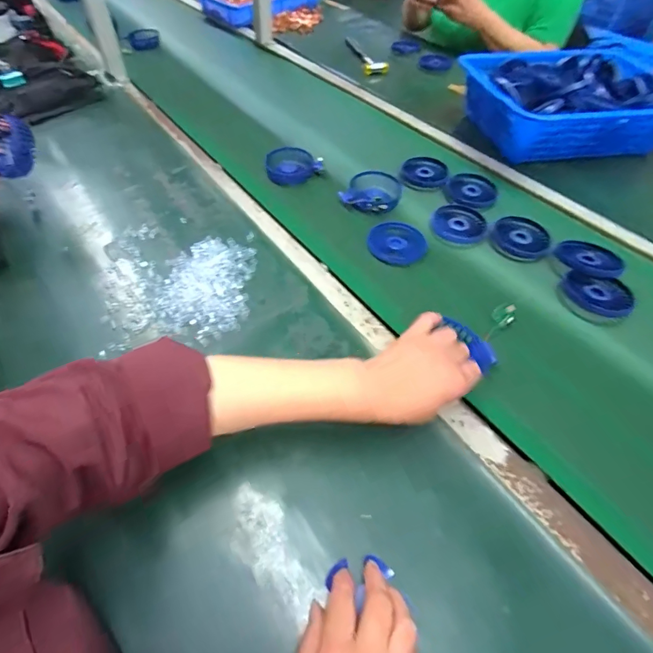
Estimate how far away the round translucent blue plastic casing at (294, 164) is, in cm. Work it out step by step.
Endpoints: (265, 166), (323, 166)
Physical span ≈ 11.0 cm
Span in the image = 323 − 265 = 58 px
Focal length ≈ 410 px
Depth = focal length × physical span ÷ span in the image = 410 × 11.0 ÷ 58 = 77.8 cm
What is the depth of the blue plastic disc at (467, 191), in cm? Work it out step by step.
Endpoints: (446, 183), (497, 197)
Physical span ≈ 9.4 cm
Span in the image = √((497 − 446)² + (197 − 183)²) = 53 px
Depth = focal length × physical span ÷ span in the image = 410 × 9.4 ÷ 53 = 72.7 cm
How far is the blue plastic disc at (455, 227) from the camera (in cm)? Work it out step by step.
Endpoints: (430, 224), (486, 224)
Physical span ≈ 9.4 cm
Span in the image = 486 − 430 = 56 px
Depth = focal length × physical span ÷ span in the image = 410 × 9.4 ÷ 56 = 68.8 cm
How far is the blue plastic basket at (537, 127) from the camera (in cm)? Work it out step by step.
Endpoints: (466, 88), (652, 75)
Physical span ≈ 37.7 cm
Span in the image = √((652 − 466)² + (88 − 75)²) = 186 px
Depth = focal length × physical span ÷ span in the image = 410 × 37.7 ÷ 186 = 83.1 cm
